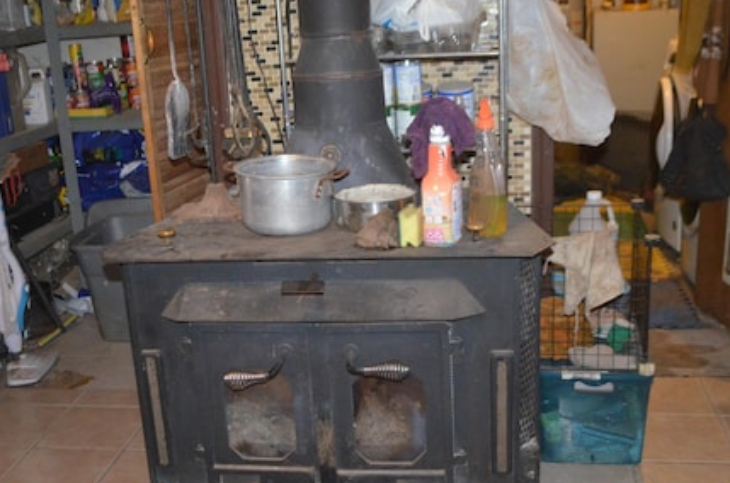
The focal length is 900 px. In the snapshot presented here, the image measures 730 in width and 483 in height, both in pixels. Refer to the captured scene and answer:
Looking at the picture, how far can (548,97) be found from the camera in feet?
8.89

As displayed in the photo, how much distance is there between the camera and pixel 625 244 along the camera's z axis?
437 centimetres

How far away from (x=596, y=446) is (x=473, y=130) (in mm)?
942

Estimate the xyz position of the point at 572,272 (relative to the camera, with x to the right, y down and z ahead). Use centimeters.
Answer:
(58, 9, 251)

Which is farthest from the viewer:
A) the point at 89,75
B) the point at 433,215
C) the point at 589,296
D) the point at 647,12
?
the point at 647,12

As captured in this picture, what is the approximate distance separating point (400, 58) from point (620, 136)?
3.63m

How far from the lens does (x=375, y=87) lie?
2.28 meters

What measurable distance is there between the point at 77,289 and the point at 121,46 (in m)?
1.10

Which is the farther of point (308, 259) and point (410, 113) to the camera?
point (410, 113)

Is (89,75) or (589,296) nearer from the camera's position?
(589,296)

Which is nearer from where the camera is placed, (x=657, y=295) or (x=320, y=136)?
(x=320, y=136)

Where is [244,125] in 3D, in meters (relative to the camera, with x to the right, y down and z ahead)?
(-0.33, -0.31, 2.44)

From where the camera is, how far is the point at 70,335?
3659 mm

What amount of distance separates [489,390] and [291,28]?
141cm

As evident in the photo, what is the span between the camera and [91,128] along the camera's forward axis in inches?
152

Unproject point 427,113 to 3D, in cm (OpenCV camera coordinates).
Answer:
(17, -34, 241)

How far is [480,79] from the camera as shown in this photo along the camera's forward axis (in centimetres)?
283

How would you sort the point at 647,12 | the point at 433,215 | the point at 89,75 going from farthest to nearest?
the point at 647,12 → the point at 89,75 → the point at 433,215

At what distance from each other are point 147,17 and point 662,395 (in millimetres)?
2077

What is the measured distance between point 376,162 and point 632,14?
3875 millimetres

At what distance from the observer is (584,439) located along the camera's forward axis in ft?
8.17

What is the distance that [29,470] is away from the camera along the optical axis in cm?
263

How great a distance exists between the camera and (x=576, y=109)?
2.71 metres
